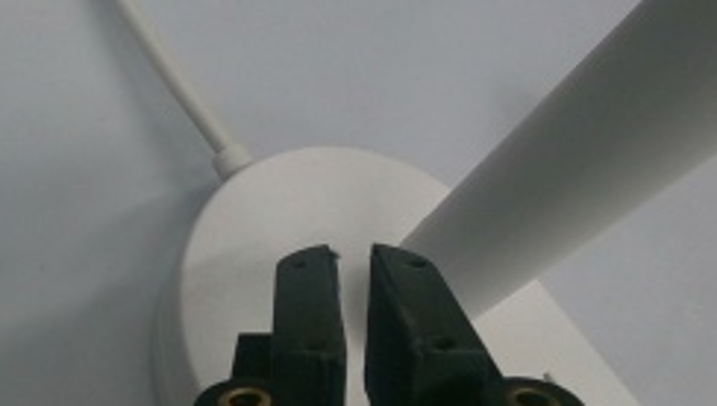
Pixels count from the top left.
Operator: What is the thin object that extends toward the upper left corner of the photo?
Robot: It is a white cable.
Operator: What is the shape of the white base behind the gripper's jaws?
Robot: Round, with a curved edge
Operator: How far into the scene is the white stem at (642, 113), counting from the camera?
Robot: Around 3.4 in.
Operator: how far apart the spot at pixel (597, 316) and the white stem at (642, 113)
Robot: Around 6.2 in.
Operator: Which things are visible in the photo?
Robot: Black gripper jaws, a white round base, a thick white stem, a white cable and a pale surface
